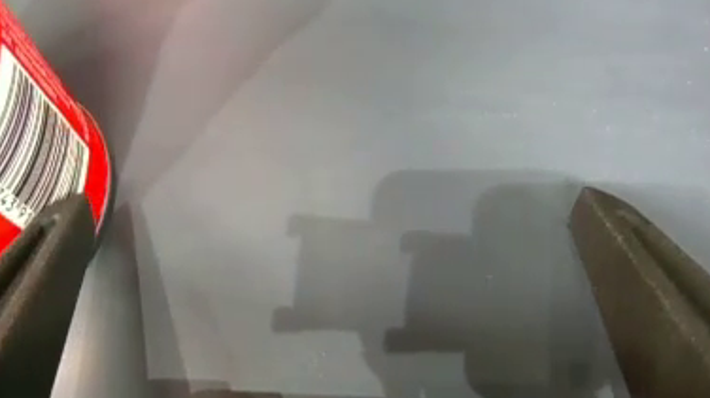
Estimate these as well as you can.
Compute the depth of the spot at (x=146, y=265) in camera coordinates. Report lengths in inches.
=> Somewhere near 4.6 in.
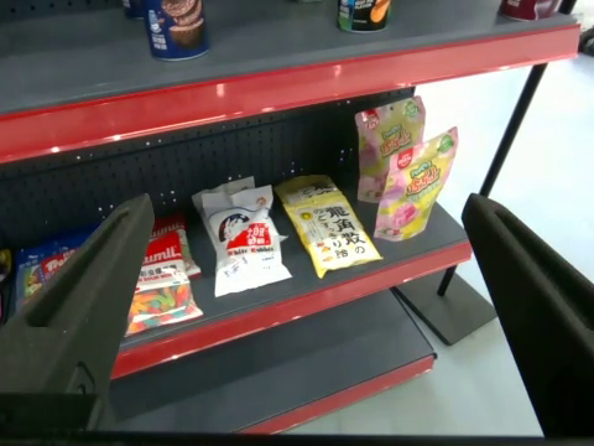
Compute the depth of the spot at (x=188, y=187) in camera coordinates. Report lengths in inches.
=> Somewhere near 33.8 in.
